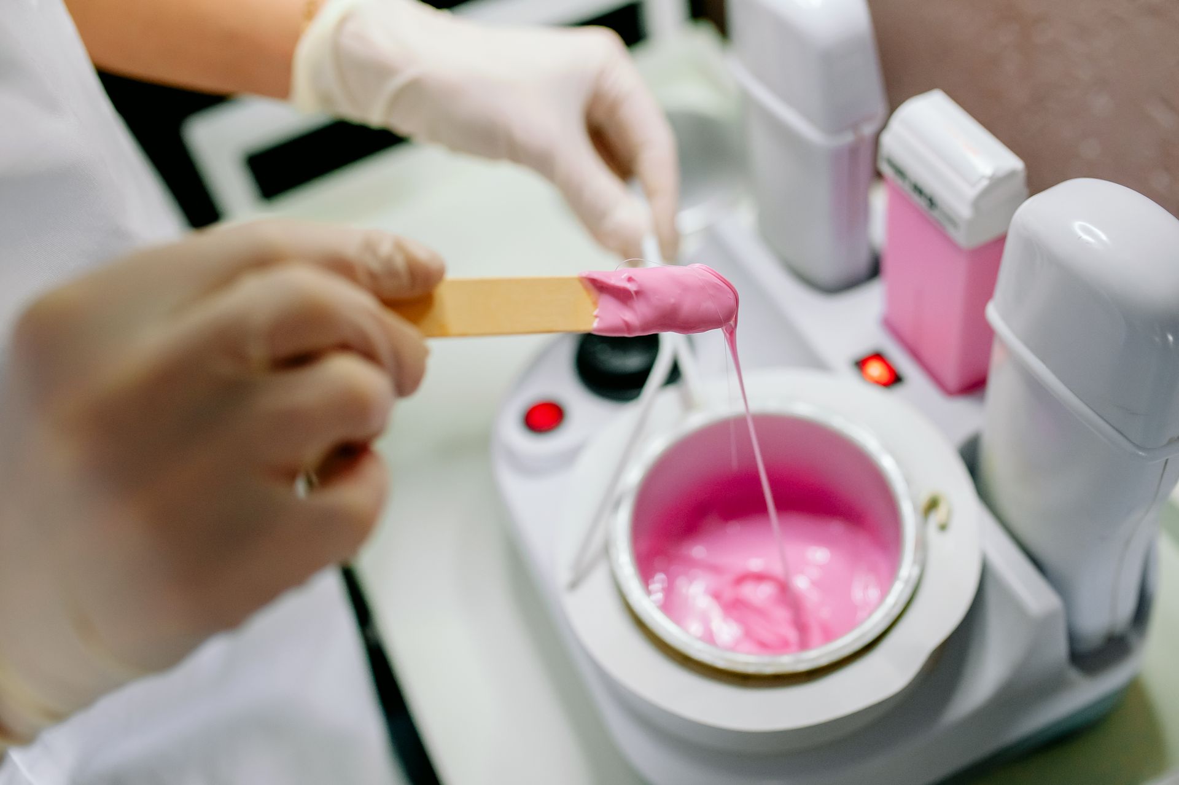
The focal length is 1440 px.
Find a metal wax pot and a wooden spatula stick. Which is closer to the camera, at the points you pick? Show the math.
Metal wax pot: at (794, 478), depth ≈ 50.7 cm
Wooden spatula stick: at (501, 306), depth ≈ 38.8 cm
Depths: 38.8 < 50.7
Answer: wooden spatula stick
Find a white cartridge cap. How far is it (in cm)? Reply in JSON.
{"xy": [953, 167], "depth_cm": 43.1}
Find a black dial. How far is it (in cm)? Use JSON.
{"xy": [618, 364], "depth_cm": 54.6}
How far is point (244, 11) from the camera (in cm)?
51.0
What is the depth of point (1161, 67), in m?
0.391
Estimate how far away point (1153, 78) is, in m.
0.395
